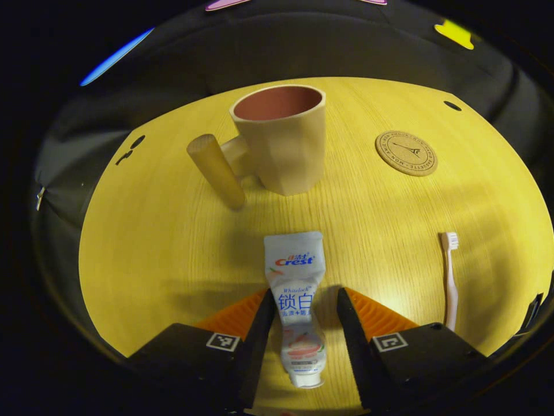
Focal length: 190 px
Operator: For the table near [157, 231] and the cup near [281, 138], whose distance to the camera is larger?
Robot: The table.
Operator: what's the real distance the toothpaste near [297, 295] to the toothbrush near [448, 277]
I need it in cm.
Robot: 14.8 centimetres.
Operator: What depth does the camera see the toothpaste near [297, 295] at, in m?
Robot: 0.110 metres.
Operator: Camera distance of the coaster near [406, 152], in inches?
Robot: 7.3 inches.
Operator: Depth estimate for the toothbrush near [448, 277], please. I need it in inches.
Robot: 4.2 inches.
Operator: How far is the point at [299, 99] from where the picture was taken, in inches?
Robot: 5.8 inches.
